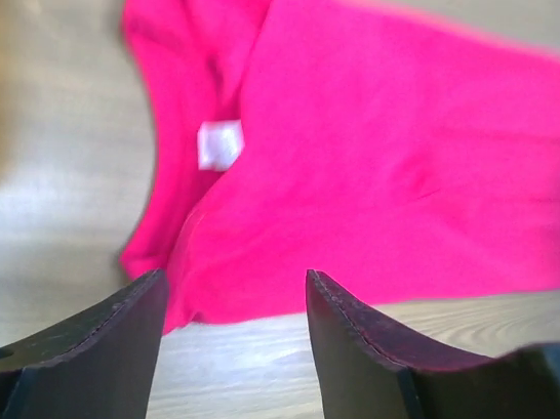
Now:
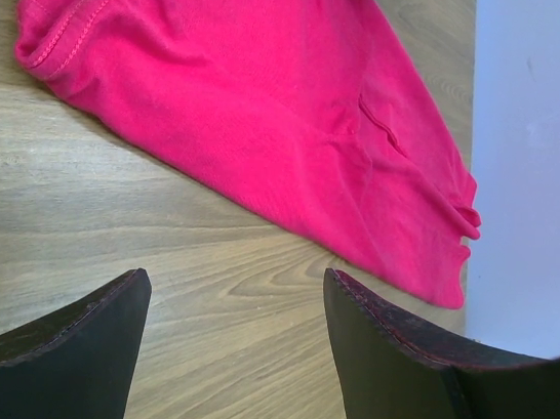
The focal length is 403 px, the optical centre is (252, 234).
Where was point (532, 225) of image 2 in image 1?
out of view
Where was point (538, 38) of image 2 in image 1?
out of view
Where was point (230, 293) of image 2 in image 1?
hidden
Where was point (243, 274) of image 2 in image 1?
hidden
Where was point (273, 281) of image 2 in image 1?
hidden
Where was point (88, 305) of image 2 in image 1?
on the gripper
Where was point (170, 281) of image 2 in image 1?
hidden
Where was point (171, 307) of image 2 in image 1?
hidden
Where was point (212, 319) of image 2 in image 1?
hidden
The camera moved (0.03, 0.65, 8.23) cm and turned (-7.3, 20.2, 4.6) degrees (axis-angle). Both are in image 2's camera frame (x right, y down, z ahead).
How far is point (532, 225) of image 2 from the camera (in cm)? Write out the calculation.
Match in image 1: out of view, so can't triangulate
Depth ≈ 66.5 cm
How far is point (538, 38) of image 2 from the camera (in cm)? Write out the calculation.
Match in image 1: out of view, so can't triangulate
Depth ≈ 63.6 cm
